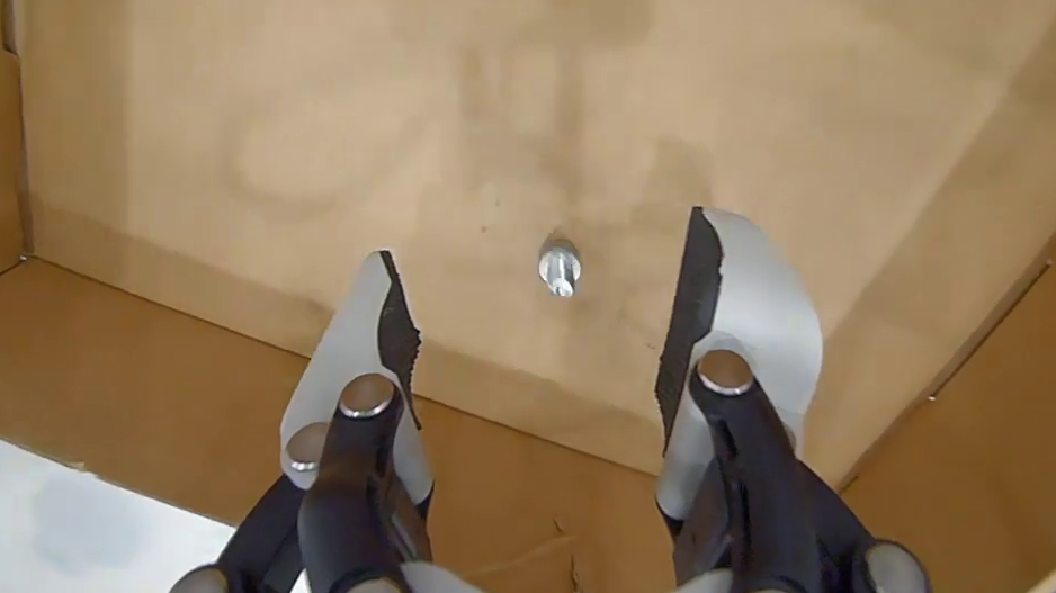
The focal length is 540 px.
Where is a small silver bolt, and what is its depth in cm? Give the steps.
Pixel: (561, 268)
Endpoints: (552, 294), (565, 239)
Size in the image = sqrt((565 - 552)**2 + (294 - 239)**2) = 57 px
Physical size ~ 1.6 cm
Distance from the camera = focal length * physical size / size in the image = 540 * 1.6 / 57 = 15.2 cm
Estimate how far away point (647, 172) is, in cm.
15.2
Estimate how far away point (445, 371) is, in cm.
18.9
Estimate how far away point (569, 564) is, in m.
0.16
